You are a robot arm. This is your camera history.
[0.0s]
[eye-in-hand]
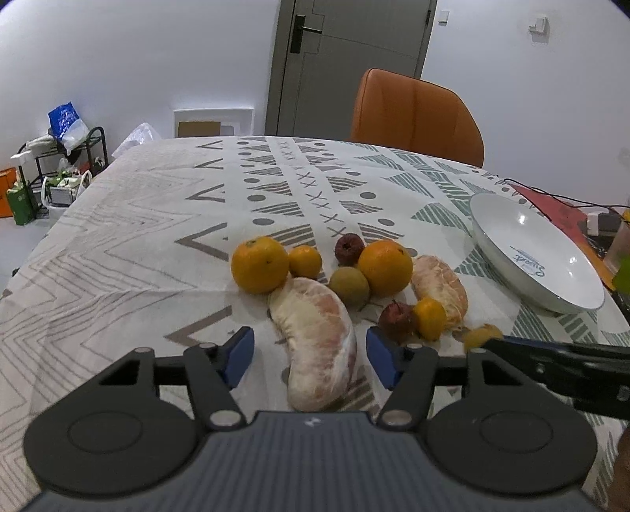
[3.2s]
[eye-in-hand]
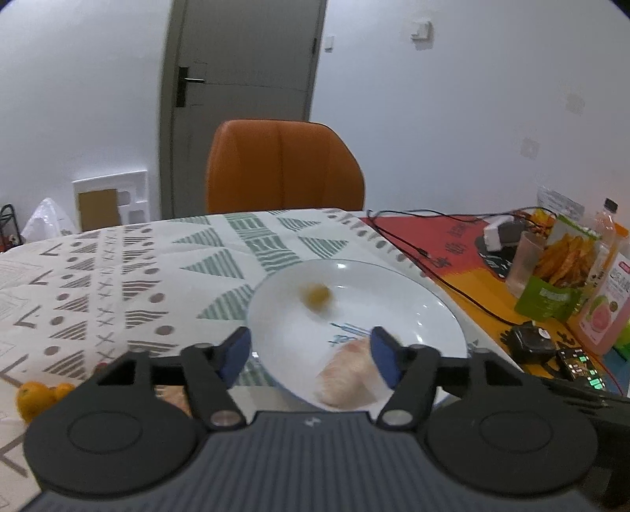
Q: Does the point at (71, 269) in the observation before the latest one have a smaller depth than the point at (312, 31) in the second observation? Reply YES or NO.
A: YES
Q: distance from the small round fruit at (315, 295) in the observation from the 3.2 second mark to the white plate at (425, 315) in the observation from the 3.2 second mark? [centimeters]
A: 12.0 cm
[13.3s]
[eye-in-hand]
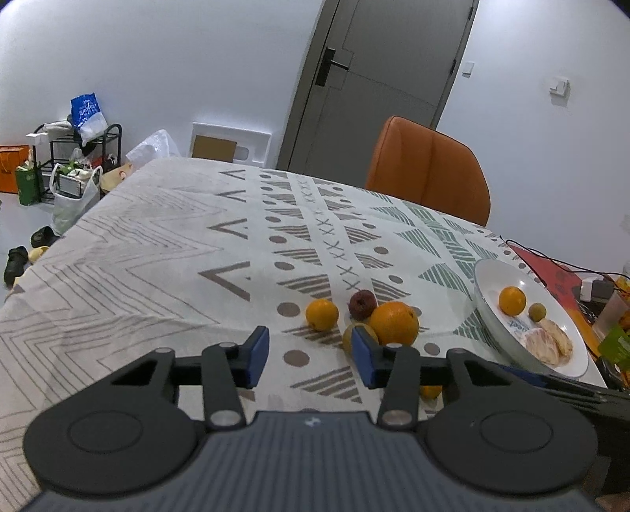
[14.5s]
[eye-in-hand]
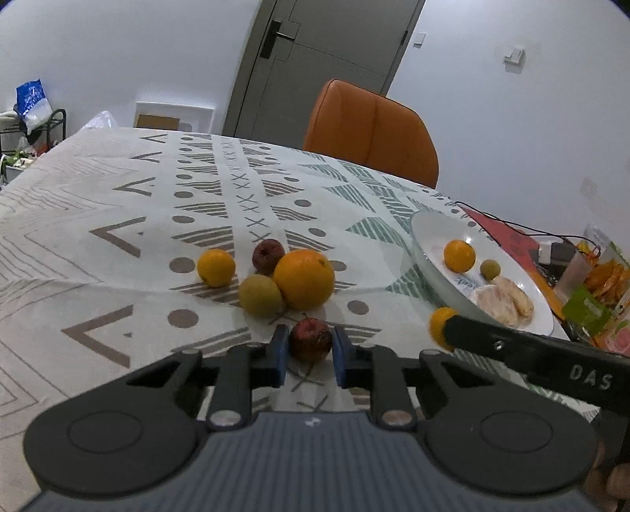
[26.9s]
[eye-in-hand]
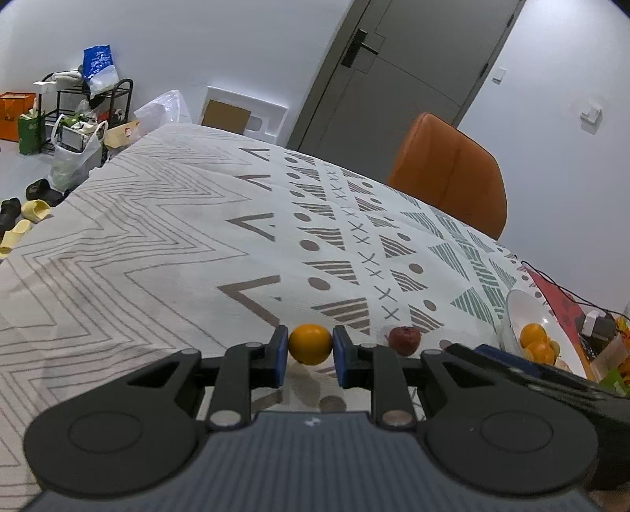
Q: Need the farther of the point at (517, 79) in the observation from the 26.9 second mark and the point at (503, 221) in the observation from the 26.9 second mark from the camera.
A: The point at (517, 79) in the observation from the 26.9 second mark
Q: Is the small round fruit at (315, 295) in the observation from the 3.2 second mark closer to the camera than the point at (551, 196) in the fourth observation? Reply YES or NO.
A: YES
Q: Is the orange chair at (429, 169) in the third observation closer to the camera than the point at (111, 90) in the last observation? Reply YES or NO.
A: YES
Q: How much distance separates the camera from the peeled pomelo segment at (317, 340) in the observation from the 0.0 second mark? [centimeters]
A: 15.2 cm
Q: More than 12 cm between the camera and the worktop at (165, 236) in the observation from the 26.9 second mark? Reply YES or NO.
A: YES
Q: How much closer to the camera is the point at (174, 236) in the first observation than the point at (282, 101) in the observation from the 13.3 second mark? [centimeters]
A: 121.4 cm
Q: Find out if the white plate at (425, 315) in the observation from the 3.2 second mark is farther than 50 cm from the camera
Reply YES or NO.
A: NO
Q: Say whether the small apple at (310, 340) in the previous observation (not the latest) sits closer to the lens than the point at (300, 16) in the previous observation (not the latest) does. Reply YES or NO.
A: YES
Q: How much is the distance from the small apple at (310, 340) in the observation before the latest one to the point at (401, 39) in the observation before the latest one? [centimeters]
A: 192.0 cm
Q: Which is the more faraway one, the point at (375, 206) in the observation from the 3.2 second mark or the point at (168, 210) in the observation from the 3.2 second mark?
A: The point at (168, 210) in the observation from the 3.2 second mark
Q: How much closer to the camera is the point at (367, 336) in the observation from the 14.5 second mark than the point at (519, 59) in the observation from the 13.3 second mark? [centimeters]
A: 67.9 cm
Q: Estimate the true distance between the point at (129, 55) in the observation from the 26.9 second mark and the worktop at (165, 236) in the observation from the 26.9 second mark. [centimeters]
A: 169.8 cm
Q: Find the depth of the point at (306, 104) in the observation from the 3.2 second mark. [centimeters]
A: 160.0 cm
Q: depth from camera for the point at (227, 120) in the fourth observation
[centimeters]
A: 144.9 cm
